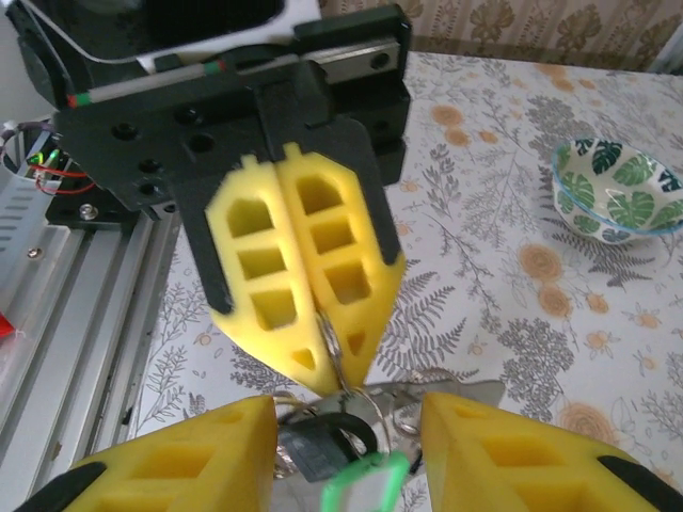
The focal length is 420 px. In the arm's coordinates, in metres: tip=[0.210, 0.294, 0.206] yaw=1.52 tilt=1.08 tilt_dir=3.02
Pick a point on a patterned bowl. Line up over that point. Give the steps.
Patterned bowl: pixel (617, 196)
Going straight down, the gripper lands at: (348, 417)
Gap right in the image ≈ 0.300 m
Gap up in the image ≈ 0.266 m
Image right, in the arm's axes = (cos(yaw), sin(yaw)) = (cos(1.52), sin(1.52)) = (0.051, 0.999)
Image up, in the arm's axes = (-sin(yaw), cos(yaw)) = (-0.999, 0.051)
Move = gap right · image right + gap up · image up = 0.300 · (0.051, 0.999) + 0.266 · (-0.999, 0.051) = (-0.250, 0.313) m
Target = tip + move = (0.210, 0.294) + (-0.250, 0.313) = (-0.040, 0.607) m
Distance to move = √((-0.250)² + 0.313²) = 0.401 m
Lined up before the move (within 0.02 m)? 0.401 ≥ 0.02, so no
